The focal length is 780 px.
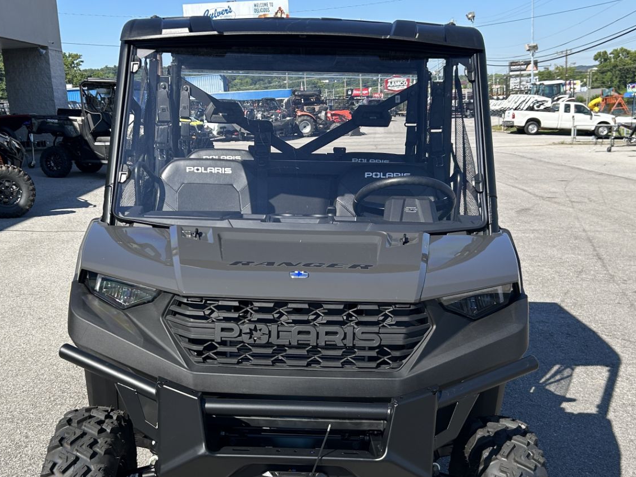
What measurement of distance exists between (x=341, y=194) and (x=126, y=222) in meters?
0.93

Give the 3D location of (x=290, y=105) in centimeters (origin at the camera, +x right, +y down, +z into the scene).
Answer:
(-13, -60, 356)

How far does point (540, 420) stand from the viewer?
14.8ft

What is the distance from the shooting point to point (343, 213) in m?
3.36

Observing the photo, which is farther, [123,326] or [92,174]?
[92,174]

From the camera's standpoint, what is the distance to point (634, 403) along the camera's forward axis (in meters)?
4.85

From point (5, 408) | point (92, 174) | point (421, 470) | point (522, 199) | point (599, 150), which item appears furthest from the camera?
point (599, 150)

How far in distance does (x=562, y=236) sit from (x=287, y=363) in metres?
8.76

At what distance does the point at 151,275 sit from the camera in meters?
2.53

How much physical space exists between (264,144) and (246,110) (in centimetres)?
17

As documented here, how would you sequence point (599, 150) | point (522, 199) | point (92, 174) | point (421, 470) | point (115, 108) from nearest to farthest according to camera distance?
point (421, 470), point (115, 108), point (522, 199), point (92, 174), point (599, 150)

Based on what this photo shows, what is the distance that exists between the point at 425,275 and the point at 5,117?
15.6 meters

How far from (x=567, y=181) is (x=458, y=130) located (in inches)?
571

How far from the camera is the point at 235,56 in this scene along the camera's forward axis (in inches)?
130

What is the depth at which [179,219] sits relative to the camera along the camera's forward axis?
317 centimetres

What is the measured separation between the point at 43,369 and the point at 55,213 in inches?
289

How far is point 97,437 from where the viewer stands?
2597 mm

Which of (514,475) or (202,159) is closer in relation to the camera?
(514,475)

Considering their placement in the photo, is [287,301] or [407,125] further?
[407,125]

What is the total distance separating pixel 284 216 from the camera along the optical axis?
10.7 feet

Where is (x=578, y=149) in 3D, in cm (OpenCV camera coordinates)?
(880, -300, 2717)

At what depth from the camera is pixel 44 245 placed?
9.41 metres

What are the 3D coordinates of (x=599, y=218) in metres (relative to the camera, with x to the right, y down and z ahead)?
(4.23, -0.29, 12.06)
